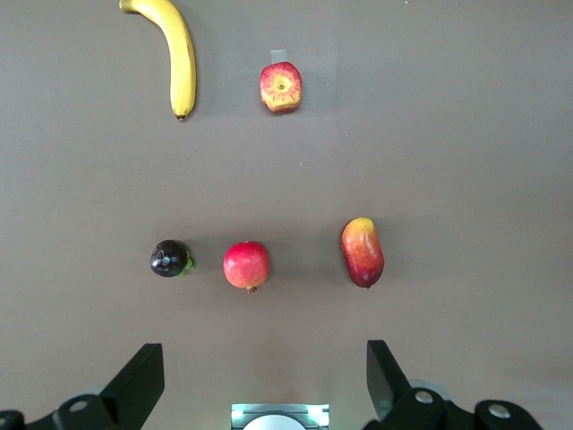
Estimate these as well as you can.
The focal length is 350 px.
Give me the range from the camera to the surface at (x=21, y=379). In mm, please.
667 mm

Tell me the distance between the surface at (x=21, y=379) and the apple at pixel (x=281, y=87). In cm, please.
73.2 cm

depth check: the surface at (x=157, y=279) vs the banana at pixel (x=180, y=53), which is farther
the surface at (x=157, y=279)

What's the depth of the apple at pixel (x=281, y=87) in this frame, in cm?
50.0 cm

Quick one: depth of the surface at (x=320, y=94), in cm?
56.3 cm

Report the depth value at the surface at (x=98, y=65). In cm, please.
54.9 cm

